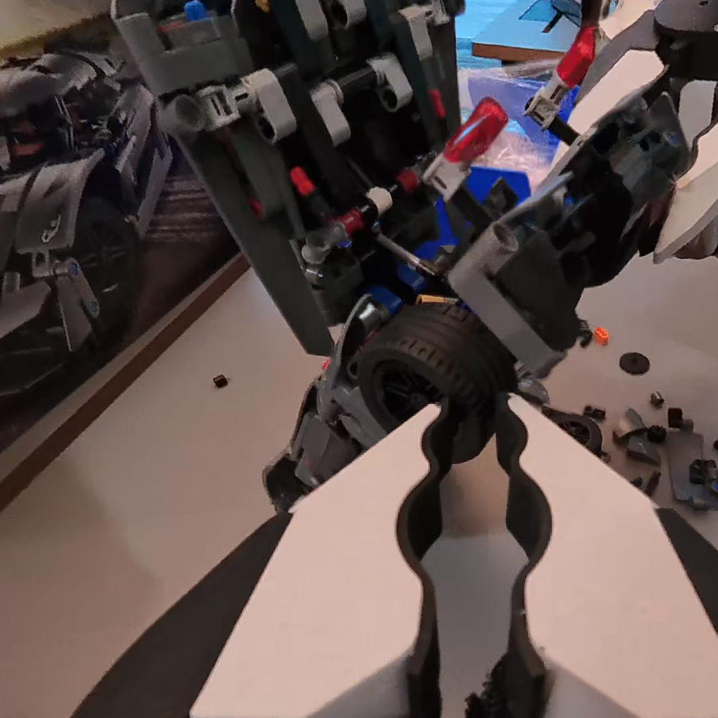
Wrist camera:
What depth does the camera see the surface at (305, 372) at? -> roughly 47.1cm
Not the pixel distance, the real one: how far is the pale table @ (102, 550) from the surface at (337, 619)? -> roughly 34.3cm
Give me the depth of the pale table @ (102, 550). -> roughly 36.7cm
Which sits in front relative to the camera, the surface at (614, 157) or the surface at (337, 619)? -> the surface at (337, 619)
